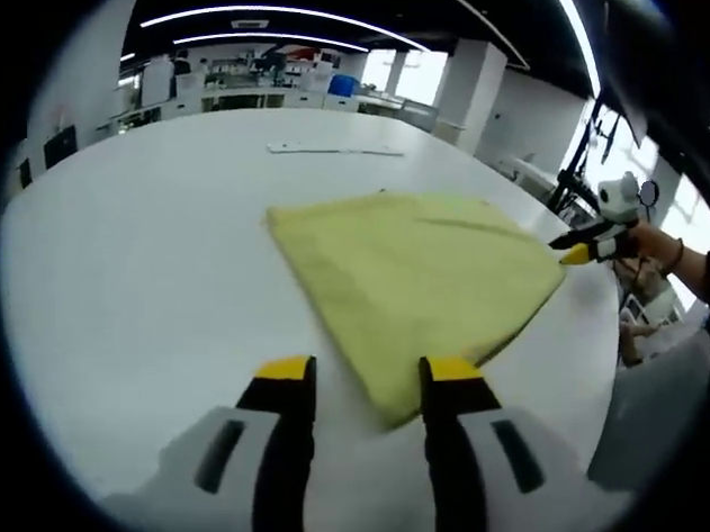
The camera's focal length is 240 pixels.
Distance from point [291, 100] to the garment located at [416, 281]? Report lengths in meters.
~2.348 m.
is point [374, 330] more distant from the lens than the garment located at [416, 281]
No.
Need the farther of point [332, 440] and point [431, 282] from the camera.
Point [431, 282].
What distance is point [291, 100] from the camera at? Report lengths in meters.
~1.800 m.
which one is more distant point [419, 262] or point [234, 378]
Point [419, 262].
